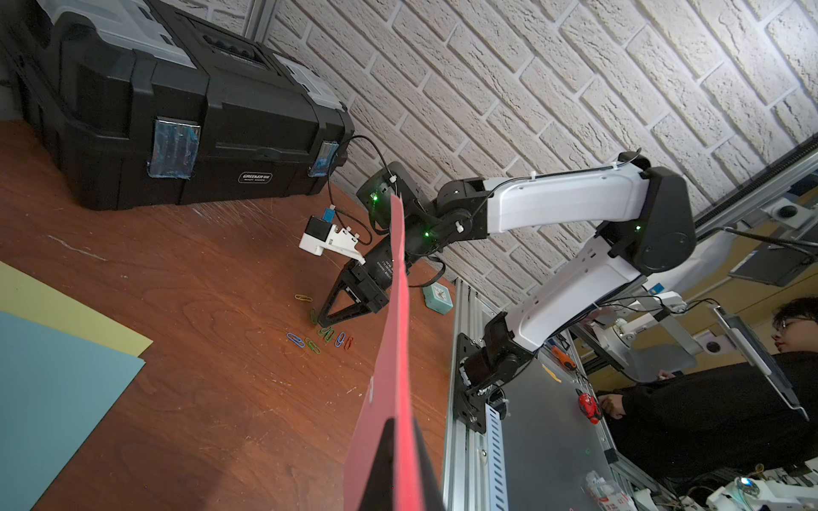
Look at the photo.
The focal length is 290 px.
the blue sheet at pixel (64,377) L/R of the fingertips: left
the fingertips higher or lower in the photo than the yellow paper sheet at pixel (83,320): lower
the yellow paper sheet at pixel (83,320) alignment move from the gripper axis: left: 0.308 m and down: 0.083 m
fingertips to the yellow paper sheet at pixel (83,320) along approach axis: 0.162 m
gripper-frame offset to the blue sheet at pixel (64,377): left: 0.292 m, down: 0.105 m and forward: 0.117 m
